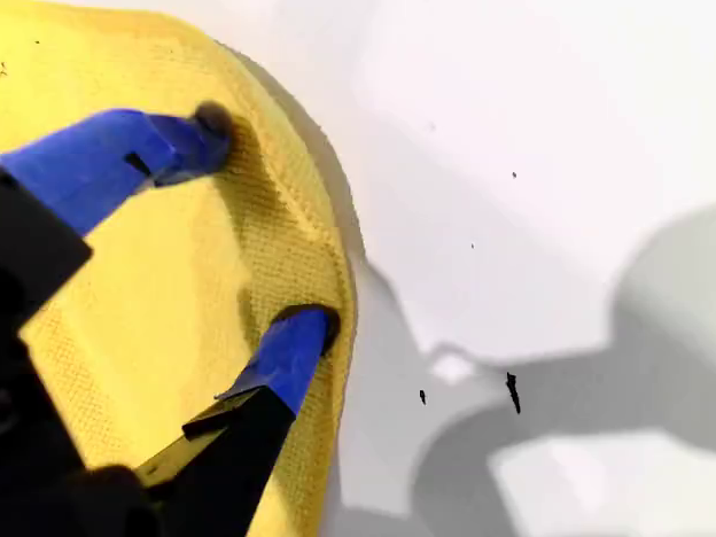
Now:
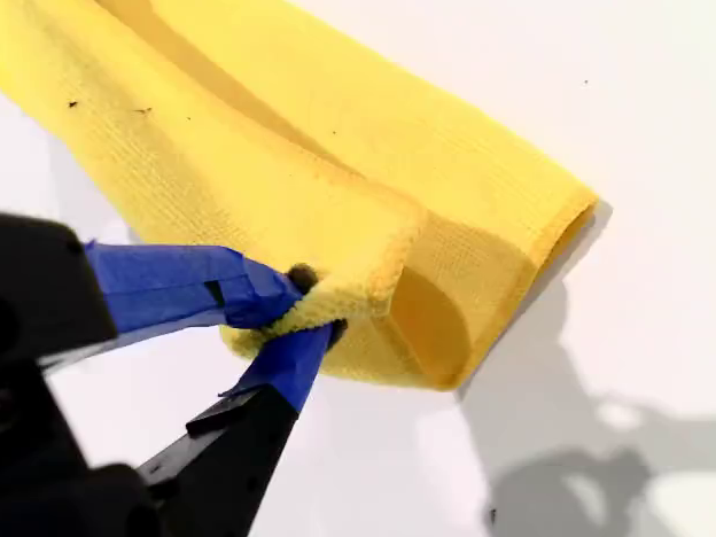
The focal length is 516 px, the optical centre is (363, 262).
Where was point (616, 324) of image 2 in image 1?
out of view
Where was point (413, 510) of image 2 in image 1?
out of view
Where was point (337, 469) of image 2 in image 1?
out of view
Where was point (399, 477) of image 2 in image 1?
out of view
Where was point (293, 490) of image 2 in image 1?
out of view
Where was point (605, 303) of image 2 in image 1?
out of view
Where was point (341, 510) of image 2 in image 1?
out of view
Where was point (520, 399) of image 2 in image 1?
out of view
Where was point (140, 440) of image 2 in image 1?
out of view
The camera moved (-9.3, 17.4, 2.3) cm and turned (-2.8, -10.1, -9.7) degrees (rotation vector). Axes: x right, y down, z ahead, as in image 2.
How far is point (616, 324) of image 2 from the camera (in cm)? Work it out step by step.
Match in image 1: out of view, so can't triangulate
Depth ≈ 16.1 cm
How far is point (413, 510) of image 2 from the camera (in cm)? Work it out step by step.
Match in image 1: out of view, so can't triangulate
Depth ≈ 18.5 cm
